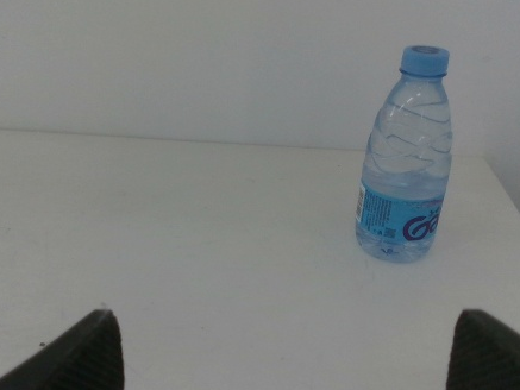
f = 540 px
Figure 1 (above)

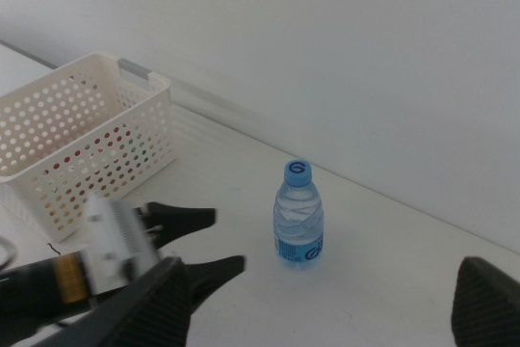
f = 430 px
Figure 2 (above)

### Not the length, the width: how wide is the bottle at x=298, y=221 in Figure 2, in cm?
Roughly 5.9 cm.

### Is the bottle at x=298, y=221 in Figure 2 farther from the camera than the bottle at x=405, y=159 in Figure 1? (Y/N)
Y.

